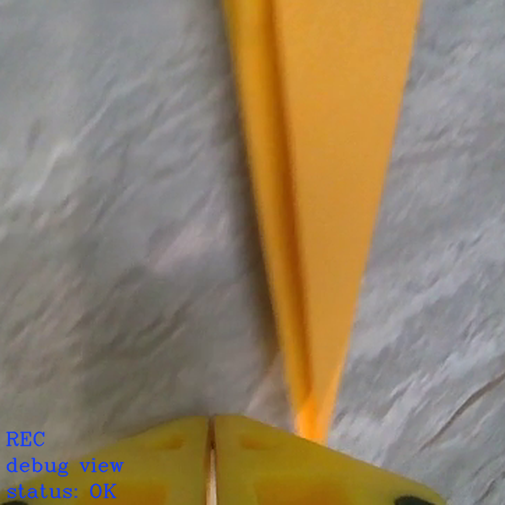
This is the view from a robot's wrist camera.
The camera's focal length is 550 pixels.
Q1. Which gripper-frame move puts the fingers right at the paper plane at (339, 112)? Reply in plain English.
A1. To bring the fingertips to the paper plane at (339, 112), the gripper must move 19 mm right, 53 mm up and 14 mm forward.

